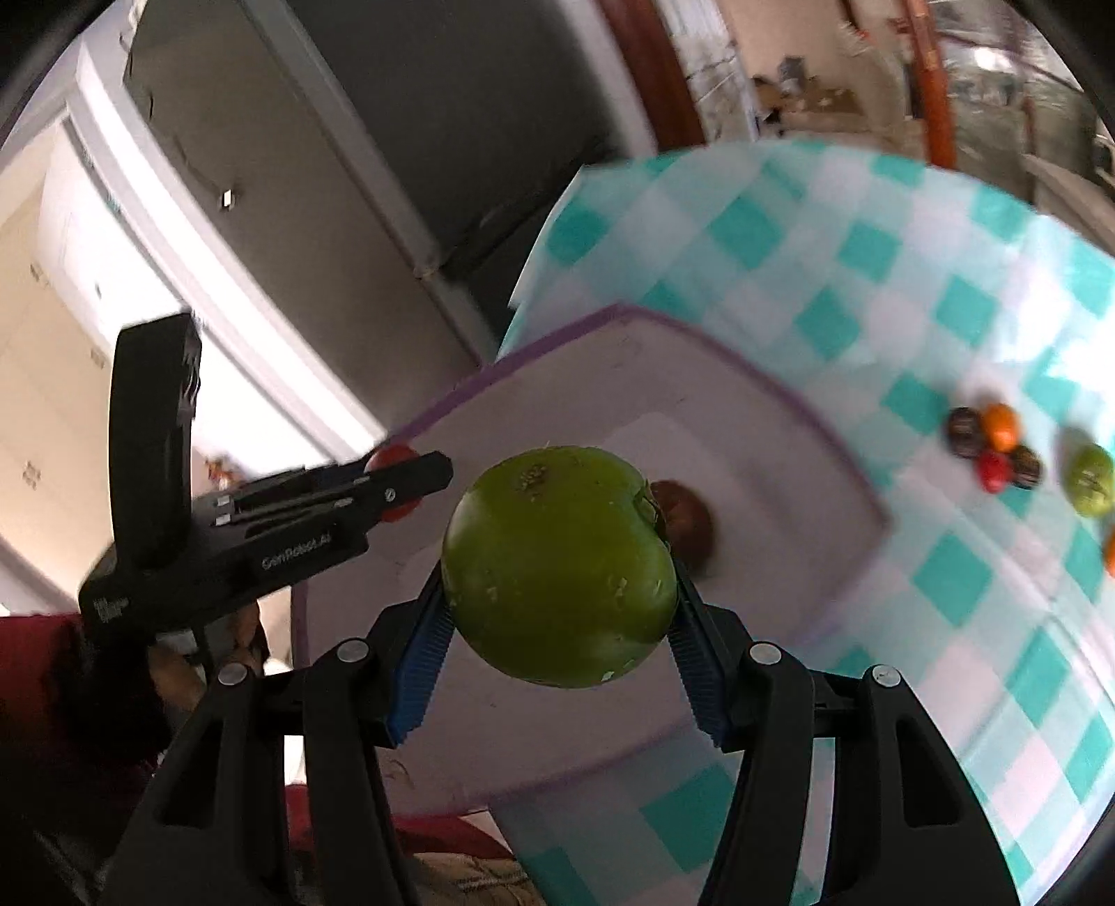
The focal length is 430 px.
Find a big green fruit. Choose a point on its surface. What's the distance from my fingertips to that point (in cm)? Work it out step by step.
Where the fingertips would meet: pixel (561, 581), depth ≈ 12.9 cm
Big green fruit: pixel (559, 577), depth ≈ 8.3 cm
Forward = object depth - fingertip depth = 8.3 - 12.9 = -4.6 cm
Right of the fingertips ≈ -0.1 cm
Down from the fingertips ≈ -1.4 cm
Total distance = sqrt(forward^2 + right^2 + down^2) = sqrt((-4.6)^2 + (-0.1)^2 + (-1.4)^2) = 4.8 cm
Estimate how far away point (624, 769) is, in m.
0.213
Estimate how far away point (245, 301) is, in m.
0.797
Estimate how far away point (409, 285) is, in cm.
59.3
